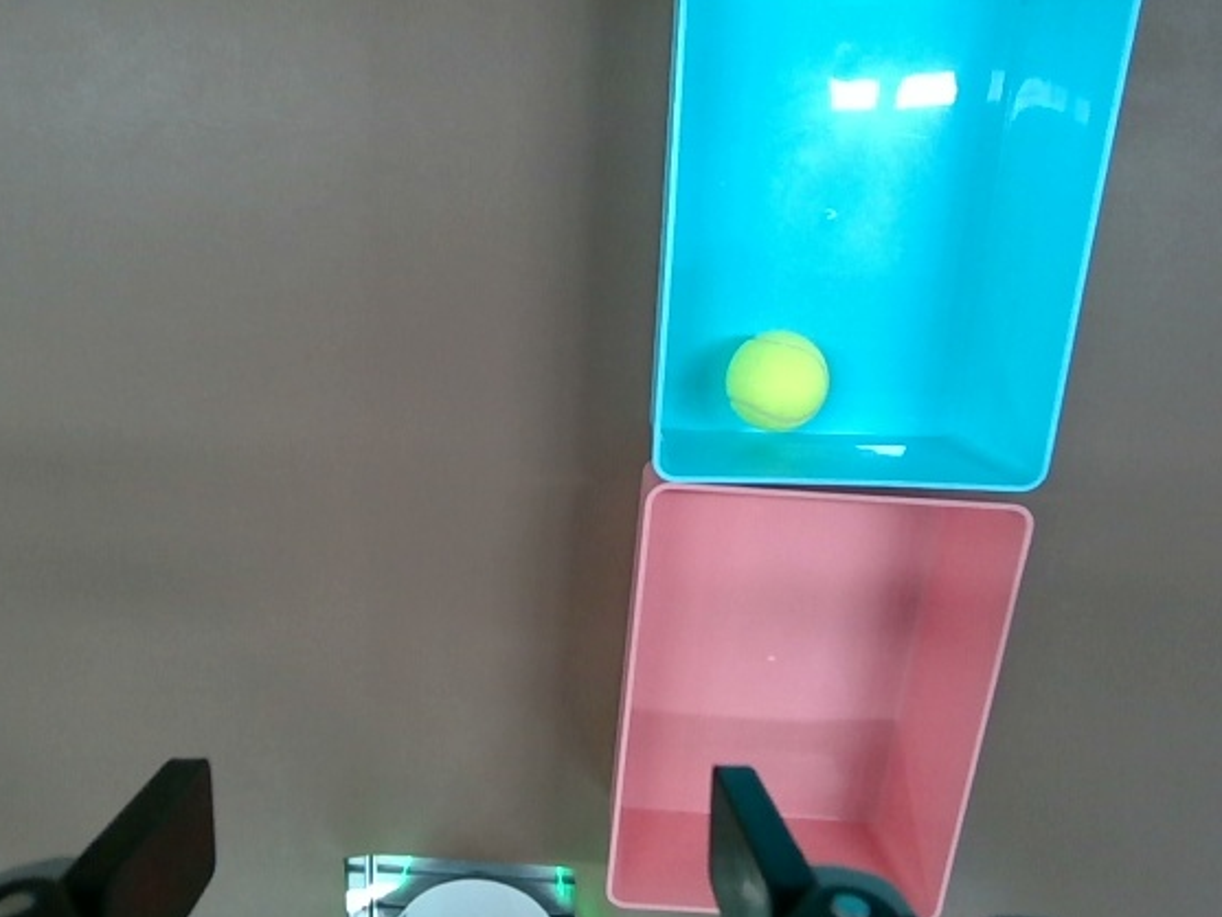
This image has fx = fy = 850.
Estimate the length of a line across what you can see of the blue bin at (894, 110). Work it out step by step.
True size: about 24.9 cm
Edge pixels: (667, 199), (1094, 224)
Size in the image = sqrt((1094 - 667)^2 + (224 - 199)^2) = 428 px
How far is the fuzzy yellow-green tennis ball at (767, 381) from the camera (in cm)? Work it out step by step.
True size: about 6.3 cm
Edge pixels: (727, 381), (828, 381)
Size in the image = 828 - 727 = 101 px
Depth = focal length * true size / size in the image = 850 * 6.3 / 101 = 53.0 cm
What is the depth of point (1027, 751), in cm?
67.9
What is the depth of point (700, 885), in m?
0.647
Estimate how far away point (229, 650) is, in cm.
67.7
